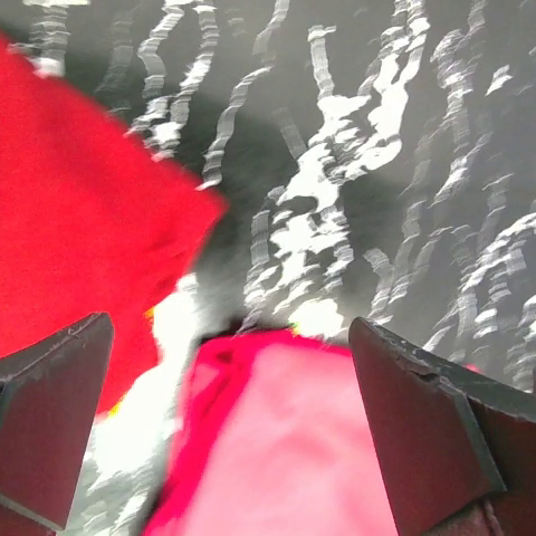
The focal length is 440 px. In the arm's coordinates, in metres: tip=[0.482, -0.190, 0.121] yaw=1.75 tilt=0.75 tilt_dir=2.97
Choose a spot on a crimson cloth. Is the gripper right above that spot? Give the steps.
Crimson cloth: at (27, 220)
Going straight down, the gripper lands at: (175, 274)
Gap right in the picture ≈ -0.073 m
Gap up in the picture ≈ 0.033 m
Picture right, in the arm's axes = (cos(yaw), sin(yaw)) = (cos(1.75), sin(1.75)) = (-0.178, 0.984)
Picture up, in the arm's axes = (-sin(yaw), cos(yaw)) = (-0.984, -0.178)
Move = gap right × picture right + gap up × picture up = -0.073 × (-0.178, 0.984) + 0.033 × (-0.984, -0.178) = (-0.019, -0.078) m
Target = tip + move = (0.482, -0.190) + (-0.019, -0.078) = (0.463, -0.268) m
Distance to move = √((-0.019)² + (-0.078)²) = 0.080 m
Lined up (within 0.02 m)? 0.080 ≥ 0.02, so no
